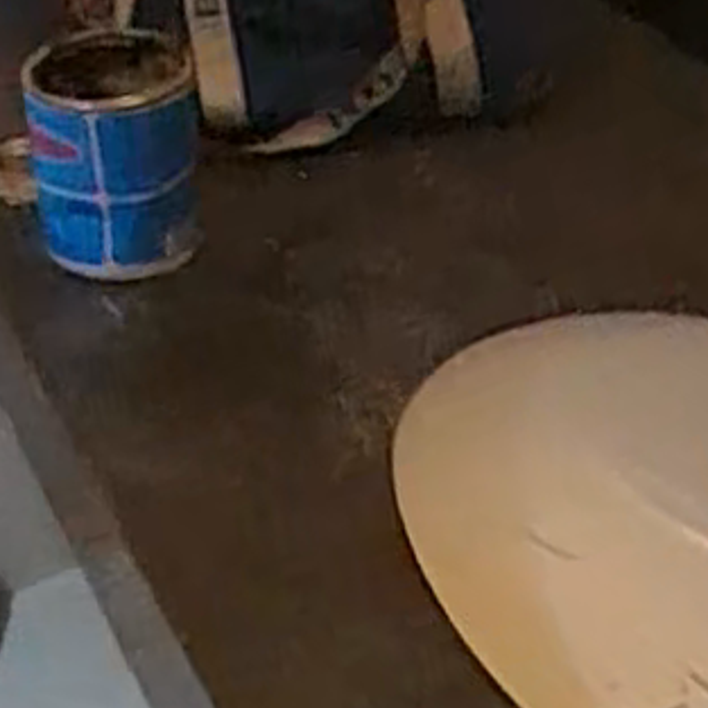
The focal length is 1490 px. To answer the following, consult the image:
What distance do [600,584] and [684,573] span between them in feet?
0.173

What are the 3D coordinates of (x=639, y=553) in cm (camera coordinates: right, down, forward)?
(17.8, 12.5, 95.2)

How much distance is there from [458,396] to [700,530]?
17.4 centimetres

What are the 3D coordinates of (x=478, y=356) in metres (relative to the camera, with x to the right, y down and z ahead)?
(0.077, 0.002, 0.939)

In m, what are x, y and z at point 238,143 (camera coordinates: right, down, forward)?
(-0.080, -0.145, 1.037)

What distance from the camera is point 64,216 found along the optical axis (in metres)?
0.907

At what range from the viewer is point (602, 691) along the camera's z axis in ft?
3.050

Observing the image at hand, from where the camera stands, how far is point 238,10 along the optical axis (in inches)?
40.10

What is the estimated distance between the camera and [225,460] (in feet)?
3.092

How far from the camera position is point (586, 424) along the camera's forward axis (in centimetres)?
95.5

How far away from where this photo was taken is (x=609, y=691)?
931mm

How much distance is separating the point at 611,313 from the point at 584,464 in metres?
0.097

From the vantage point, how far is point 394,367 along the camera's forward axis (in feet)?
3.057

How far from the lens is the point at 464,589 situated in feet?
3.078

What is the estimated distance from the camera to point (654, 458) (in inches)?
37.68

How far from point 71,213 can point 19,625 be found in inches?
33.46
